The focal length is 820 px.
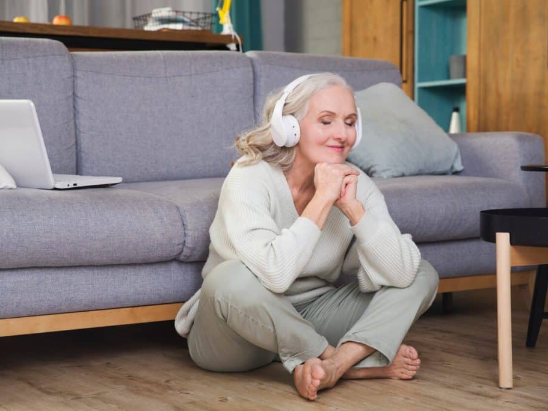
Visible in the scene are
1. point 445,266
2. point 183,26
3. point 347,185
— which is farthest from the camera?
point 183,26

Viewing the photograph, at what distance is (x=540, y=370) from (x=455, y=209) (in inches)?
26.2

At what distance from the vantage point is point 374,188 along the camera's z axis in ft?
6.82

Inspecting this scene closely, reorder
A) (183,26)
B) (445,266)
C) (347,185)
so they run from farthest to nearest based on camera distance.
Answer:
(183,26) → (445,266) → (347,185)

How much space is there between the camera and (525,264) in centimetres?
184

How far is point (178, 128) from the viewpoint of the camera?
2816 millimetres

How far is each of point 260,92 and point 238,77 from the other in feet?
0.34

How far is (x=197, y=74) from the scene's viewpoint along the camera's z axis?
9.49ft

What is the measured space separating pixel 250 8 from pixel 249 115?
9.17 feet

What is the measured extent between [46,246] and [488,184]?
1.47m

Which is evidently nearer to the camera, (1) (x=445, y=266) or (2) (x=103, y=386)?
(2) (x=103, y=386)

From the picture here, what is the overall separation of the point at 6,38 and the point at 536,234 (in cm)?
177

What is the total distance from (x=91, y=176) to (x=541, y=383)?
1401 millimetres

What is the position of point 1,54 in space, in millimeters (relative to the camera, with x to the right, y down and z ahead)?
(-854, -473, 2576)

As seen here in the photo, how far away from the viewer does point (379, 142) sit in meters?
2.87

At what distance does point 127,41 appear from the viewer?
3.83 m

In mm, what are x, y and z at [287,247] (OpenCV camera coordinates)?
(29, 91, 1773)

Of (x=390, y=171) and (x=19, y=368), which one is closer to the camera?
(x=19, y=368)

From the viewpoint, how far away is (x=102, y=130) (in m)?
2.72

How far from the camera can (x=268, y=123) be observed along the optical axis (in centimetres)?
202

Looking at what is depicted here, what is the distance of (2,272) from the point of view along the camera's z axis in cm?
194

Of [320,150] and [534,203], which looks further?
[534,203]

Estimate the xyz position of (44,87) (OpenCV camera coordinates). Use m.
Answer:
(-0.74, -0.38, 2.63)
